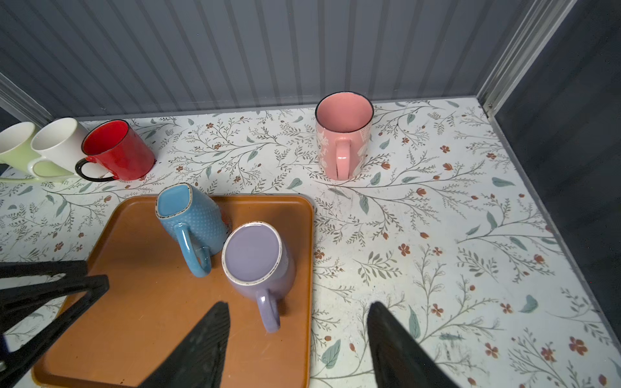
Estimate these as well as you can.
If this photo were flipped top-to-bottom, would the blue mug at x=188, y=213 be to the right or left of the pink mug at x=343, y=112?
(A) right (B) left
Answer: B
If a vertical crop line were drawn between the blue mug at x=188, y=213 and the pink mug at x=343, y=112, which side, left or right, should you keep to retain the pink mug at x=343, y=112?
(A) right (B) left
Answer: A
